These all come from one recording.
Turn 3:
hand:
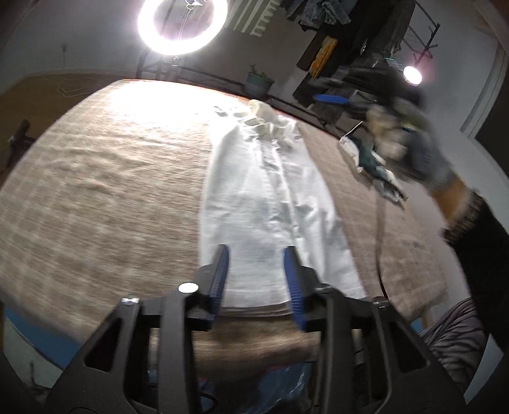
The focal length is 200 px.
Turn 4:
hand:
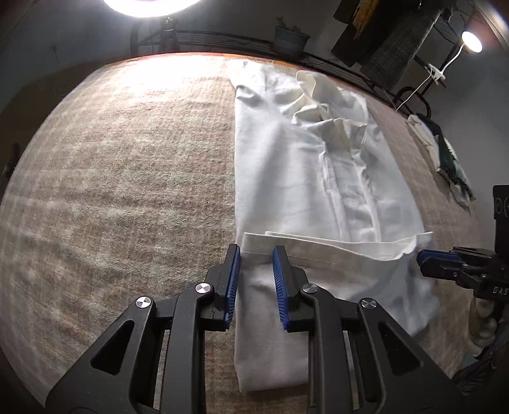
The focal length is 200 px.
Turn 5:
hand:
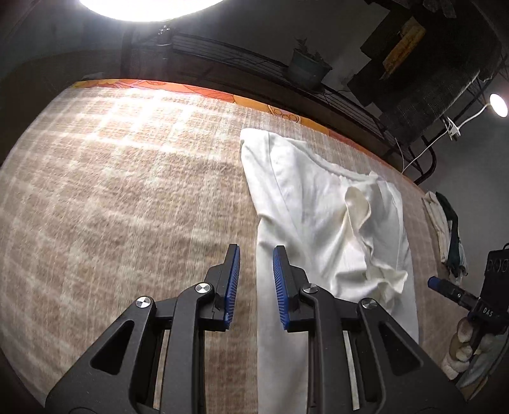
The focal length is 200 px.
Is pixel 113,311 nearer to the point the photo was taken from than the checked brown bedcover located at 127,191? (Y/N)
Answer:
Y.
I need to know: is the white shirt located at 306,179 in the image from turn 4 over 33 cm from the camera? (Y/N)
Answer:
N.
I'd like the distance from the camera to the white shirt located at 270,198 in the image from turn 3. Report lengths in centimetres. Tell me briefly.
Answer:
Approximately 28.4 cm.
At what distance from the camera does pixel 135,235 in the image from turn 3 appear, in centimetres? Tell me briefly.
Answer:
Looks like 17.3 cm.
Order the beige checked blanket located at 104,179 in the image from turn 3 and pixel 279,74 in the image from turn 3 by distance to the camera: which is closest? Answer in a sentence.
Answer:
Pretty sure it's the beige checked blanket located at 104,179 in the image from turn 3.
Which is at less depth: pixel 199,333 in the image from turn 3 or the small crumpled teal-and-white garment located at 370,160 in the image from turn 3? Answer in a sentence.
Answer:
Pixel 199,333 in the image from turn 3 is closer to the camera.
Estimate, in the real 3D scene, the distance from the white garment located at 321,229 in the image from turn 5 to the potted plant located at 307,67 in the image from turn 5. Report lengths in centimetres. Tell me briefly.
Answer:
approx 60.1 cm
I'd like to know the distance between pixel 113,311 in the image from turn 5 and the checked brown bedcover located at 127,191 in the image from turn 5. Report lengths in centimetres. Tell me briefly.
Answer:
Roughly 9.2 cm in a straight line.
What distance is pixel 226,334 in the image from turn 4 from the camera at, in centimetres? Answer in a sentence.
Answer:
The depth is 10.5 cm.
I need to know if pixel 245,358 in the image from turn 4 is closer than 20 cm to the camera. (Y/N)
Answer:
Y.
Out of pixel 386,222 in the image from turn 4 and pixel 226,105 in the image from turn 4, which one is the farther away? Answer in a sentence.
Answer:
Pixel 226,105 in the image from turn 4 lies farther out.
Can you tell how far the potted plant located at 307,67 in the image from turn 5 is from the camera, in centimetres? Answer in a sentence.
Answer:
That's 52.5 cm.
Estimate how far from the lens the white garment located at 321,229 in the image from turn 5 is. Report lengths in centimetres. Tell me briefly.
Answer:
About 16.9 cm.
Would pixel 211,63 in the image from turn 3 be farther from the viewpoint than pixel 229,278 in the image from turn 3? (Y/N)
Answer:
Y.
